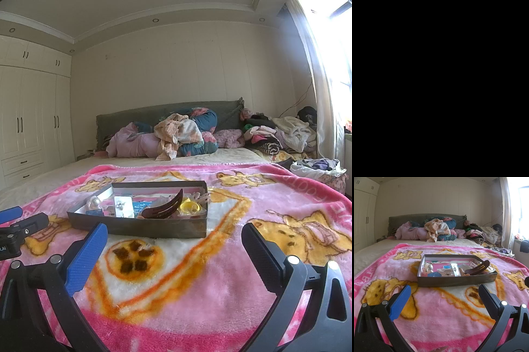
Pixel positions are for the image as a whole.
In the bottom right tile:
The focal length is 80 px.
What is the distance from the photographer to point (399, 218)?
176.8cm

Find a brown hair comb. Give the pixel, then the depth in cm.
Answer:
[478,268], 30.2 cm

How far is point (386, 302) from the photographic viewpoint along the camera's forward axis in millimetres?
64

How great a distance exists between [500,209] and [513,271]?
7.167 feet

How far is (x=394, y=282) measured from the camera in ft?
0.835

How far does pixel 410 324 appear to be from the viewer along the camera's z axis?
13.4 cm

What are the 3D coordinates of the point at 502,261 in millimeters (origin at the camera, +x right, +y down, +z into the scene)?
(459, -22, 502)

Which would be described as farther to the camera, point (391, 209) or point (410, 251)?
point (391, 209)

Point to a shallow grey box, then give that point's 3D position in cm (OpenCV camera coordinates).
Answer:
[457, 281], at (5.2, 5.4, 25.8)

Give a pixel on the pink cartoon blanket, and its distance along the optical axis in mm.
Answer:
[437,311], 173 mm

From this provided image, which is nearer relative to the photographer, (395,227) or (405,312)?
(405,312)

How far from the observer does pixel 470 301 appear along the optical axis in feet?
0.655

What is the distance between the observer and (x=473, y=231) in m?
1.584

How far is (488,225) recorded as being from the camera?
205.5cm

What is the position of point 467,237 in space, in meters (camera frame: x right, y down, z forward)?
(0.597, -0.626, 1.770)

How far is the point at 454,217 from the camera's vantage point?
6.299 ft

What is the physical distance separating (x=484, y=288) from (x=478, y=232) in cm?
180.9

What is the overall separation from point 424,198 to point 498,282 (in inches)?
99.54

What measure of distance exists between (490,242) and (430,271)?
175.0 centimetres

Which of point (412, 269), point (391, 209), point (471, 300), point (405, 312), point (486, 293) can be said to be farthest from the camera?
point (391, 209)
